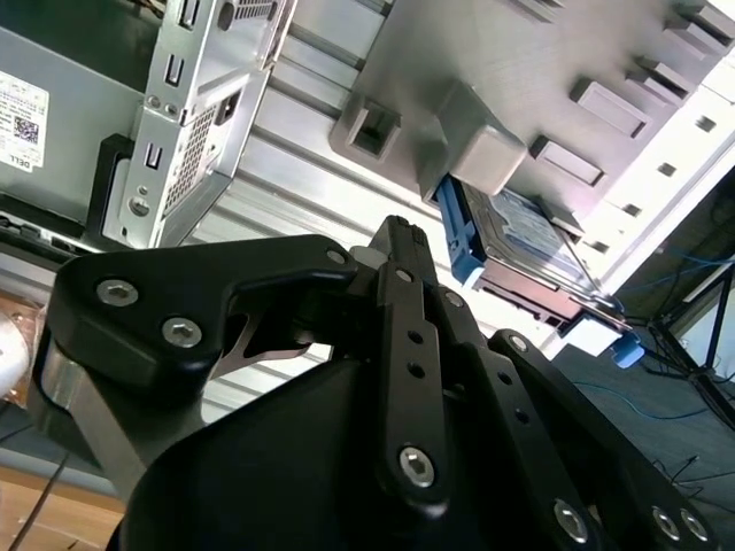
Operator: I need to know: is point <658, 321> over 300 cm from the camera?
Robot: No.
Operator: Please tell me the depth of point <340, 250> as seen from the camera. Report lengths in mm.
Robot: About 119 mm.
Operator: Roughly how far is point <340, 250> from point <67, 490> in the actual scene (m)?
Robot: About 0.987 m.
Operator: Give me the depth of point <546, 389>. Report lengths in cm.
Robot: About 10.5 cm.
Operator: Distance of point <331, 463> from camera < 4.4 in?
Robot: Yes.
